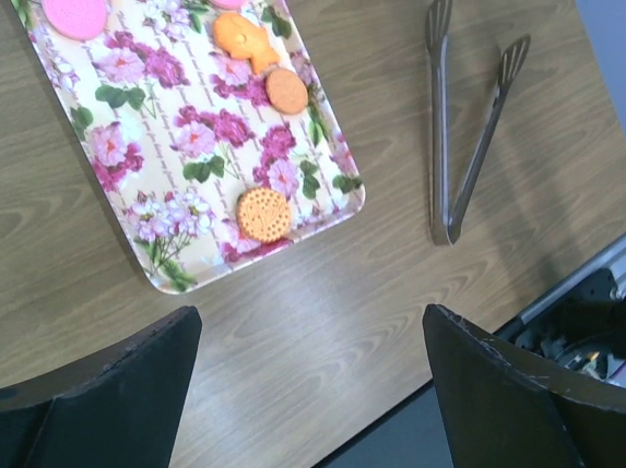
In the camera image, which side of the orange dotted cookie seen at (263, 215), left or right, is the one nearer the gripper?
Right.
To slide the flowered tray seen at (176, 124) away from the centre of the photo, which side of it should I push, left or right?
Right.
